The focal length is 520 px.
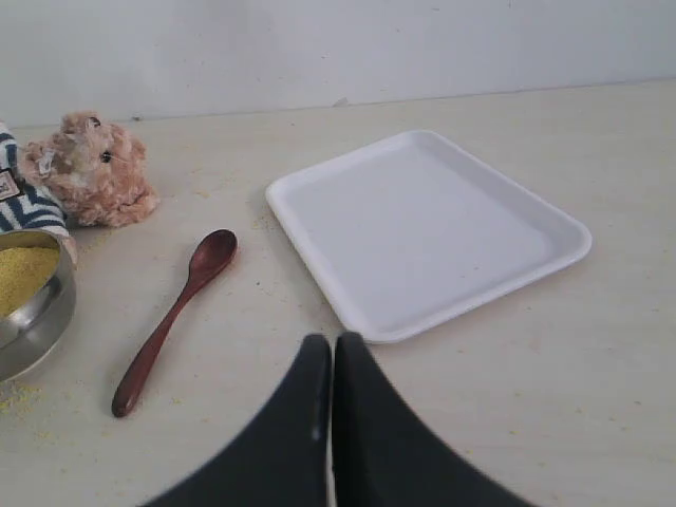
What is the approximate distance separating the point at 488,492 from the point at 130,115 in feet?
2.695

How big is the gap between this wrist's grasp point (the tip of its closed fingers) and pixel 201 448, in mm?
232

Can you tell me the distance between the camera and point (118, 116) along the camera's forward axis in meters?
0.793

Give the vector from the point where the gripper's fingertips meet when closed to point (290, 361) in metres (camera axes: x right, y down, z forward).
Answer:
(-0.030, 0.057, 0.235)

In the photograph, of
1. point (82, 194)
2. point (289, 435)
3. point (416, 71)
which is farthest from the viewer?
point (416, 71)

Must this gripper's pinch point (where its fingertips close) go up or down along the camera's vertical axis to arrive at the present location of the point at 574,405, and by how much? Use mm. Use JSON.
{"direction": "down", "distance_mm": 65}

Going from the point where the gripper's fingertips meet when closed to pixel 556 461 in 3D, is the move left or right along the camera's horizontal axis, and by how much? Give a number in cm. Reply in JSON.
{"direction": "right", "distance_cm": 11.4}

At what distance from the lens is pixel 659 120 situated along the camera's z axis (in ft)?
1.706

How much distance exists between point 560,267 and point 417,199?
151 mm

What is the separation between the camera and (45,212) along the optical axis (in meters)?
0.489

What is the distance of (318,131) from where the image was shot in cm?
64.9

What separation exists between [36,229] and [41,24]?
0.430 meters

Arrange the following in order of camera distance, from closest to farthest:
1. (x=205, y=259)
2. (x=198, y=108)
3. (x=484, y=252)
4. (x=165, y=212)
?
(x=484, y=252) → (x=205, y=259) → (x=165, y=212) → (x=198, y=108)

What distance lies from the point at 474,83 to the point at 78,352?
1.683ft

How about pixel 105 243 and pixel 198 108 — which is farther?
pixel 198 108

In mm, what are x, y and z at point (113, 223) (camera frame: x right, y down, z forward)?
(-229, -8, 540)

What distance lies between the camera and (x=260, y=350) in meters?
0.369

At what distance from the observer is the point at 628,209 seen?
0.419 meters

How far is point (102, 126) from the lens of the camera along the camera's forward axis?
0.511 metres

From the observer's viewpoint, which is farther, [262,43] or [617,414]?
[262,43]

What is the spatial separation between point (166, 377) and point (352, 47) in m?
0.452

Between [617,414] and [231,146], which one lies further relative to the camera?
[231,146]

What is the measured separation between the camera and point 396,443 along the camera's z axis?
7.4 centimetres

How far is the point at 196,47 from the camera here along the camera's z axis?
0.691m

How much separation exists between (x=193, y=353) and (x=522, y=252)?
0.843 ft

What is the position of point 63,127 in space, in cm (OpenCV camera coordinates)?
(-26.0, -9.9, 50.2)

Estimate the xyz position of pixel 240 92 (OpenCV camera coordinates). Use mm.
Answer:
(-132, -191, 719)
